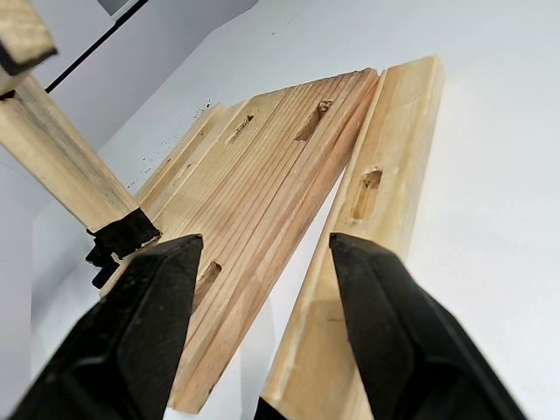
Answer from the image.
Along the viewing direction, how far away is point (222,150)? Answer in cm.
26.1 cm
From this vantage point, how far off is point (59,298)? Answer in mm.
322 mm
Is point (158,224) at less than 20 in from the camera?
yep
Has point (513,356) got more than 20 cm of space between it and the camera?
nope
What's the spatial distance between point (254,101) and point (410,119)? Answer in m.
0.177 m
